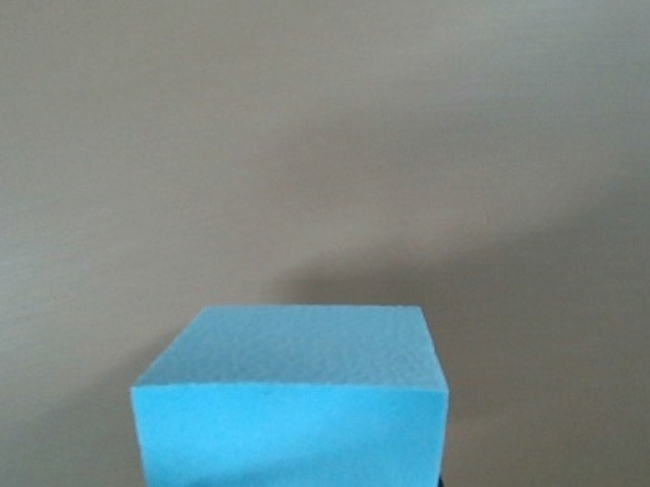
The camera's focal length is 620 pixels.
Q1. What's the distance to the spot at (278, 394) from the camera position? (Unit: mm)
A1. 110 mm.

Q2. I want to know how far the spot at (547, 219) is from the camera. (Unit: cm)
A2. 21.8 cm.

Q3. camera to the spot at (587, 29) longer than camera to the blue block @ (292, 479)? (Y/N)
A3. Y.

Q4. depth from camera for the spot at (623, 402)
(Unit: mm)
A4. 223 mm.

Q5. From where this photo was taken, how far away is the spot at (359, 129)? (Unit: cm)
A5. 21.3 cm.

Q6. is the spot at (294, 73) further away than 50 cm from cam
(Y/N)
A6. N.

